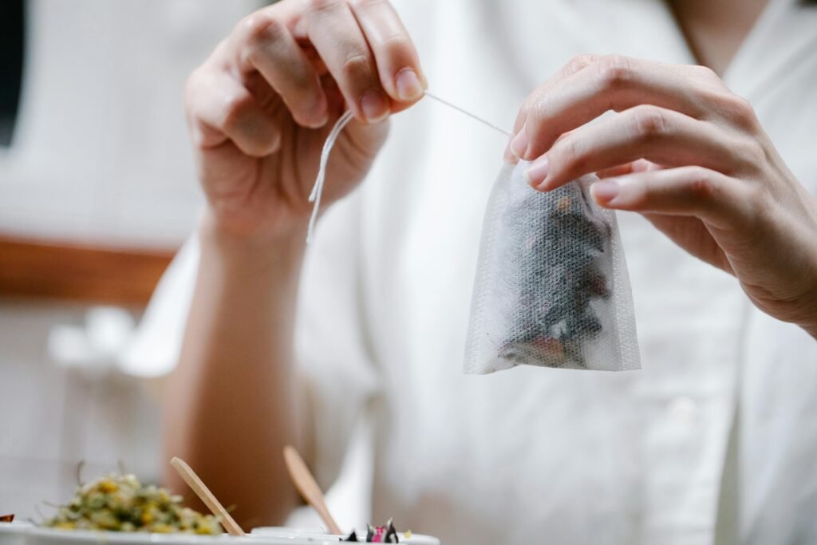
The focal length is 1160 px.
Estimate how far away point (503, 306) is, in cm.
41.6
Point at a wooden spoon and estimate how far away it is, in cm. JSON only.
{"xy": [309, 487], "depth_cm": 43.4}
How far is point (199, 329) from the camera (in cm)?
55.0
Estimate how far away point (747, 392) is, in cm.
53.6
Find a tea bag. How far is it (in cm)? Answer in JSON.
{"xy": [550, 282], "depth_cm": 41.0}
